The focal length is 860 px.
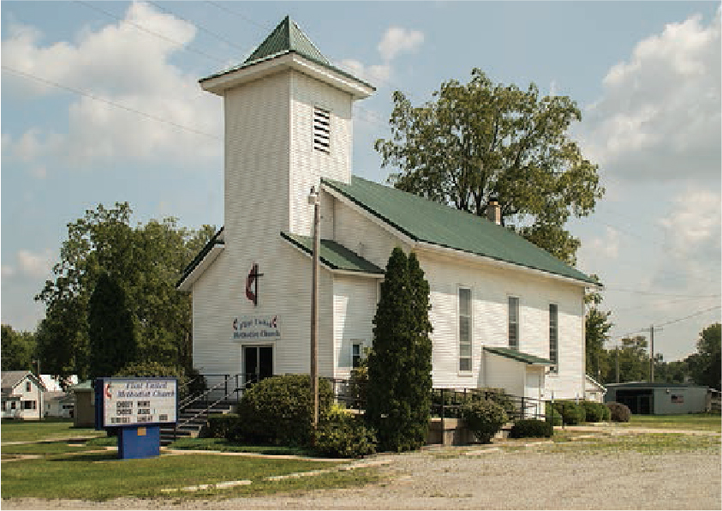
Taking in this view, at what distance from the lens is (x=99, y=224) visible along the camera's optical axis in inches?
2483

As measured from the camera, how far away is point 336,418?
23797mm

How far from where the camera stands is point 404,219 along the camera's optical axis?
32.5 meters

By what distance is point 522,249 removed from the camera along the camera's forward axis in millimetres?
42188

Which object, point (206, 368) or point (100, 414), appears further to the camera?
point (206, 368)

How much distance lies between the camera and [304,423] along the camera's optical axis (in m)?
24.1

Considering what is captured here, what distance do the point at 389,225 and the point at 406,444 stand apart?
8.96m

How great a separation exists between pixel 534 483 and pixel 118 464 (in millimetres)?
9633

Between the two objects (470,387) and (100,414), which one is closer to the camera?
(100,414)

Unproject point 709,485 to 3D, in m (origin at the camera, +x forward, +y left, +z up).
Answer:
(15.37, -6.20, -4.09)

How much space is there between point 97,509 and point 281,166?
19.0 m

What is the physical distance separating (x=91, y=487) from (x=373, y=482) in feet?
17.2

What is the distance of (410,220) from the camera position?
32.8 meters

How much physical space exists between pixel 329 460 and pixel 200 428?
674cm

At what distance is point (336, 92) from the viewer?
33.1 m

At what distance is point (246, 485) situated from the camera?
52.9 feet

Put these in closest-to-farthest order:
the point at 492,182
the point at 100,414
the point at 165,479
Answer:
1. the point at 165,479
2. the point at 100,414
3. the point at 492,182

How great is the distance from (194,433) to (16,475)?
29.7 feet

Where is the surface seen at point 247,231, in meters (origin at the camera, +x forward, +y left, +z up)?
(31.38, 4.14, 0.86)

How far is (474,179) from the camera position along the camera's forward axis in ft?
184

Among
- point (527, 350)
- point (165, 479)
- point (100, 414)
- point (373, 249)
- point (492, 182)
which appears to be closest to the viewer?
point (165, 479)

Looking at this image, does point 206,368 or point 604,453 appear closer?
point 604,453

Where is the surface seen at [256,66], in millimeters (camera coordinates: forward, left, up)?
(31219, 3778, 6828)
